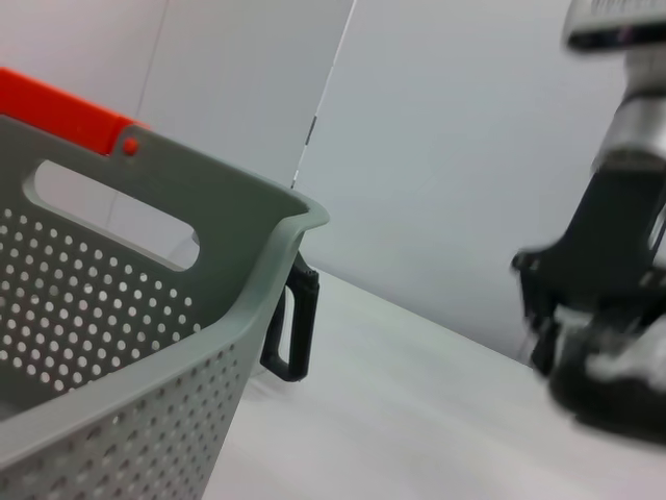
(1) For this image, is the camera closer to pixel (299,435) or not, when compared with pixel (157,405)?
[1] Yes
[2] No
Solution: 2
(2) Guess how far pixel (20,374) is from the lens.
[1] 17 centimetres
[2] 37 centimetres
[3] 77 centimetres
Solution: 2
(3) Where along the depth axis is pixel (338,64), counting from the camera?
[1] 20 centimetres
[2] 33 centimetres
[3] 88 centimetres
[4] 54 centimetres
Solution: 3
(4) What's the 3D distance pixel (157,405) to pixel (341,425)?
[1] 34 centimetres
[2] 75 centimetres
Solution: 1
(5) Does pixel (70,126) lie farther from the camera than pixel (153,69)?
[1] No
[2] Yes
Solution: 1
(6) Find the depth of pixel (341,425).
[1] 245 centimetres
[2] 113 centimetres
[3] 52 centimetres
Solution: 3
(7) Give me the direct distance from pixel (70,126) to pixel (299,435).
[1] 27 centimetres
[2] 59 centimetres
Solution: 1
